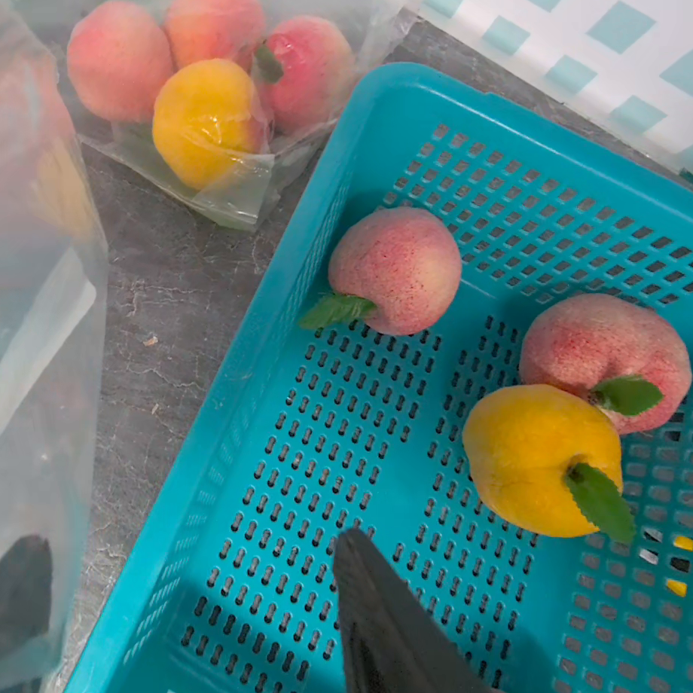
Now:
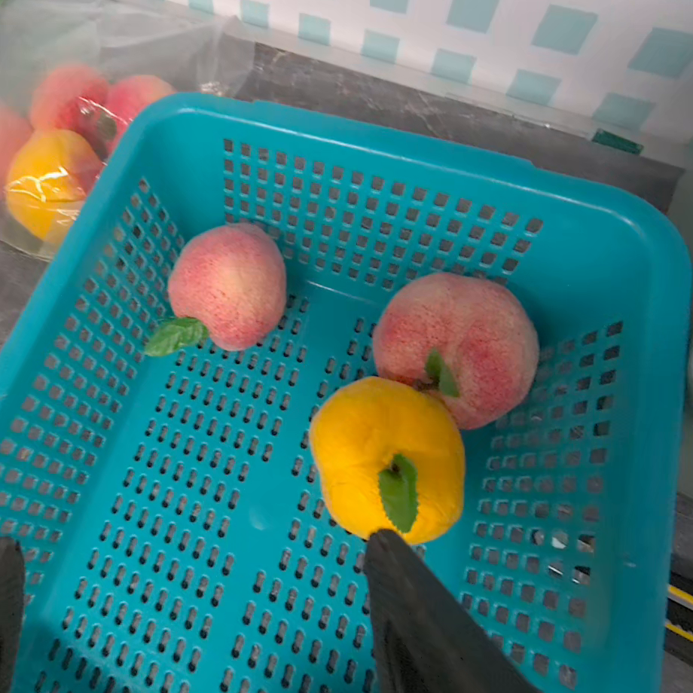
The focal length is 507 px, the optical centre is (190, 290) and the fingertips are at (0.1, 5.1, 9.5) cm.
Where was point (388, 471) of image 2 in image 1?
[569, 476]
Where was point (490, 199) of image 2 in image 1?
out of view
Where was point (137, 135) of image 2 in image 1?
[367, 101]
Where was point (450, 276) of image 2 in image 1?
[616, 300]
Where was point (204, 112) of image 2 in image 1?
[434, 92]
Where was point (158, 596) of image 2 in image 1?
[304, 561]
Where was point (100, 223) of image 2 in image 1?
[324, 188]
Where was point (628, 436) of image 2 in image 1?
out of view
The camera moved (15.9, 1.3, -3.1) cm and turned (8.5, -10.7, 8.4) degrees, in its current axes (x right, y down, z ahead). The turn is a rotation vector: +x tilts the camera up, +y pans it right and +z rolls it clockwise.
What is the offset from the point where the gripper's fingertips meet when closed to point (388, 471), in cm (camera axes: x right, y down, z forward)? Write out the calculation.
In image 1: (569, 476)
Lens distortion: small
Without the rotation = (569, 476) rotated by (-8.5, 10.7, -8.4) degrees = (818, 532)
Parallax in x = 818 − 388 = 430 px
Pixels from centre = 818 − 190 = 628 px
Depth = (focal length × move right − pixels from centre × move ahead) / parallax = (507 × 15.9 − 628 × (-3.1)) / 430 = (8061.3 − (-1946.8)) / 430 = 10008.1 / 430 = 23.3 cm
Right of the camera ≈ 9.1 cm
Down from the camera ≈ 7.8 cm
Offset = (right, down, depth) − fingertips = (9.1, 7.8, 23.3) − (0.1, 5.1, 9.5) = (9.0, 2.7, 13.8) cm
Is that point where the fingertips would close? no
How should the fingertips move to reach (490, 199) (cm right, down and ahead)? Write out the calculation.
In image 1: out of view, so can't triangulate
Depth ≈ 24.7 cm
Right of the camera ≈ 14.7 cm
Down from the camera ≈ -4.1 cm
Offset = (right, down, depth) − fingertips = (14.7, -4.1, 24.7) − (0.1, 5.1, 9.5) = (14.6, -9.2, 15.2) cm
Is that point where the fingertips would close? no
